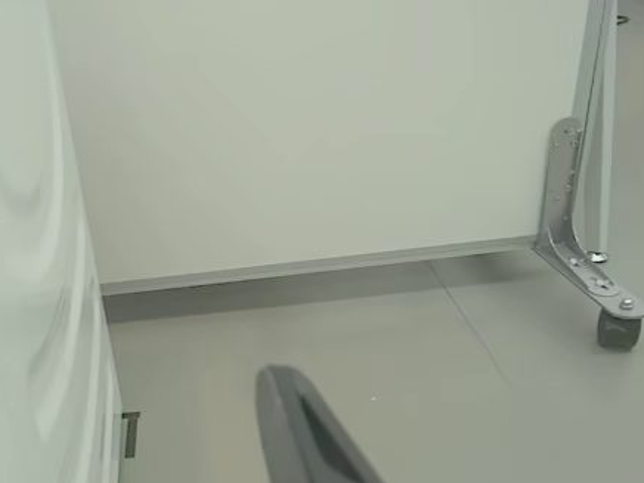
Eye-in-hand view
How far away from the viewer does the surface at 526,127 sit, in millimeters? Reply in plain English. The surface at 526,127 is at a depth of 1003 mm.
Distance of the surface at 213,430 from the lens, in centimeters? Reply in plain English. The range from the camera to the surface at 213,430 is 83.0 cm.
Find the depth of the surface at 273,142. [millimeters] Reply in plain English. The camera sees the surface at 273,142 at a depth of 930 mm.
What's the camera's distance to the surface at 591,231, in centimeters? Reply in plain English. In this image, the depth of the surface at 591,231 is roughly 109.0 cm.
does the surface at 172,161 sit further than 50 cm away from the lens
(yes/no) Yes
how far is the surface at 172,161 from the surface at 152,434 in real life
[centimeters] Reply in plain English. The vector from the surface at 152,434 to the surface at 172,161 has a length of 33.3 cm.
